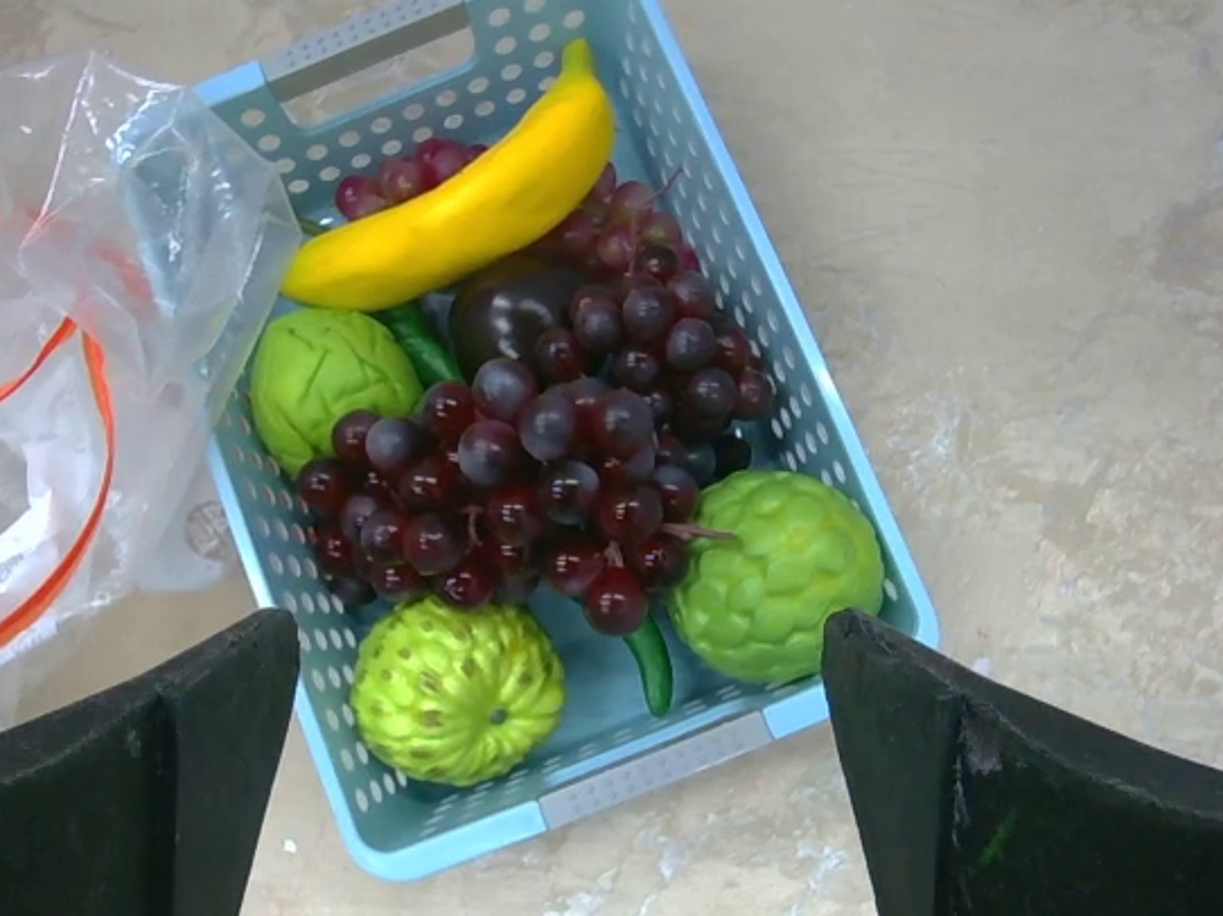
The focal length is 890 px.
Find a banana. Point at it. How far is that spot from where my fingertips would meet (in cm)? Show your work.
Where the fingertips would meet: pixel (558, 629), depth ≈ 15.0 cm
Banana: pixel (461, 208), depth ≈ 32.9 cm
Forward = object depth − fingertip depth = 32.9 − 15.0 = 17.9 cm
Right of the fingertips ≈ -3.8 cm
Down from the fingertips ≈ -13.7 cm
Total distance = √(forward² + right² + down²) = √(17.9² + (-3.8)² + (-13.7)²) = 22.9 cm
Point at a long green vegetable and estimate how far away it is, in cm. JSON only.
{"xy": [655, 659], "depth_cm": 34.0}
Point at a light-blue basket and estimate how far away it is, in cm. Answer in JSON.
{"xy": [574, 784], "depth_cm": 29.0}
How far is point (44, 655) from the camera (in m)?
0.287
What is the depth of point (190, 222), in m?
0.260
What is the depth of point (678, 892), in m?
0.363
